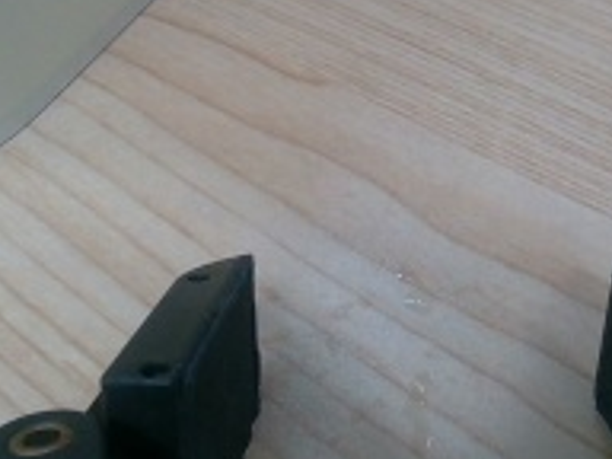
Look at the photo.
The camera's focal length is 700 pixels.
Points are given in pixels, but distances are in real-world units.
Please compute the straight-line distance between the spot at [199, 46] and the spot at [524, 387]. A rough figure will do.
10cm.
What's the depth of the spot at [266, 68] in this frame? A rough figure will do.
15cm.
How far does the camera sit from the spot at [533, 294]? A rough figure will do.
11cm.
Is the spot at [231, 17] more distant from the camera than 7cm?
Yes.
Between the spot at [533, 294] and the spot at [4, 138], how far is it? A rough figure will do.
10cm.
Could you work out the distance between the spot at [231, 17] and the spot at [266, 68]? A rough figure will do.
2cm.
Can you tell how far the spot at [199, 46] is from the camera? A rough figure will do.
15cm.
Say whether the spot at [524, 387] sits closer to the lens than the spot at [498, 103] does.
Yes.
